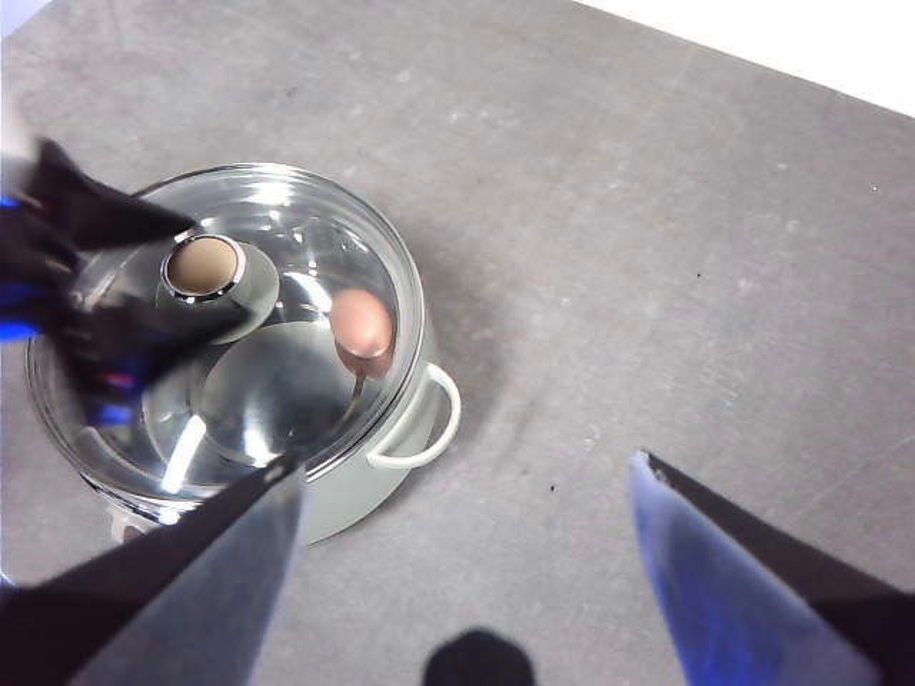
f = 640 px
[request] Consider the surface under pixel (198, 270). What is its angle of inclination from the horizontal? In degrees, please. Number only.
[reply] 5
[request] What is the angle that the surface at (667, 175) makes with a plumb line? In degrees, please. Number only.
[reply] 90
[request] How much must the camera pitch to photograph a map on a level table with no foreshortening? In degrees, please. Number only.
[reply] 27
